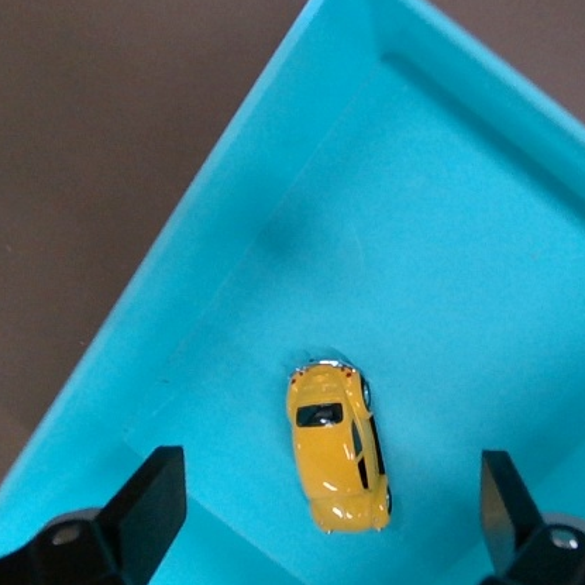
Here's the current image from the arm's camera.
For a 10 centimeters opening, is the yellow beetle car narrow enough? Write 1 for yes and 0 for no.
1

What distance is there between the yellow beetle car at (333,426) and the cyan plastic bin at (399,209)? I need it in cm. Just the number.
12.3

